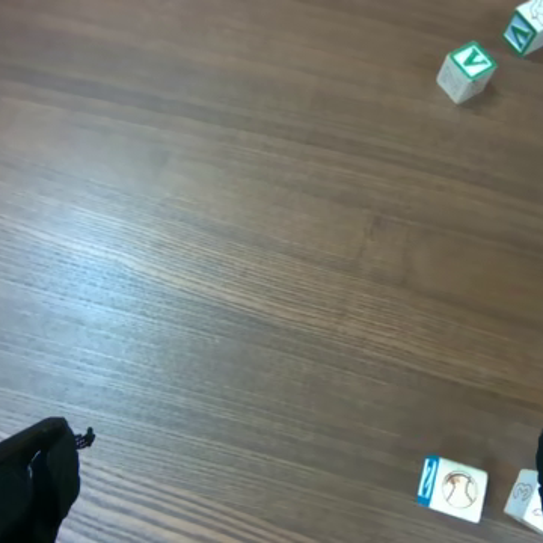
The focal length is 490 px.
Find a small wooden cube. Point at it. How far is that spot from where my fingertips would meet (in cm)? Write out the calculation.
Where the fingertips would meet: at (311, 445), depth ≈ 9.5 cm
Small wooden cube: at (468, 68), depth ≈ 38.3 cm
Ahead = object depth - fingertip depth = 38.3 - 9.5 = 28.8 cm
Right of the fingertips ≈ 12.0 cm
Down from the fingertips ≈ -19.4 cm
Distance = √(ahead² + right² + down²) = √(28.8² + 12.0² + (-19.4)²) = 36.7 cm
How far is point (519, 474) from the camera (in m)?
0.31
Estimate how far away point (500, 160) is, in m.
0.39
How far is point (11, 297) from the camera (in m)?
0.33
